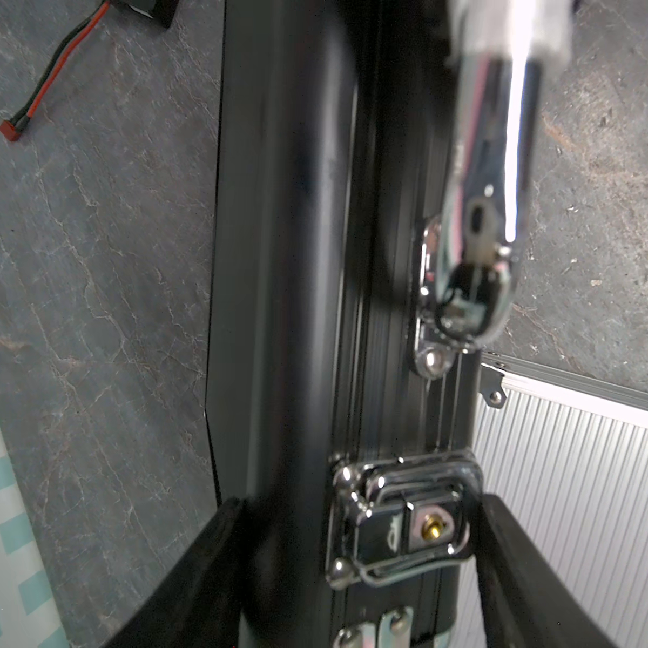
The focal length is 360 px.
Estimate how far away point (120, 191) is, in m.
0.31
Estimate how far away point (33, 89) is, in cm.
32.8
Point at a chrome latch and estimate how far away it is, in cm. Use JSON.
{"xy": [405, 505], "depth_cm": 7.4}
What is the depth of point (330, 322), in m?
0.07
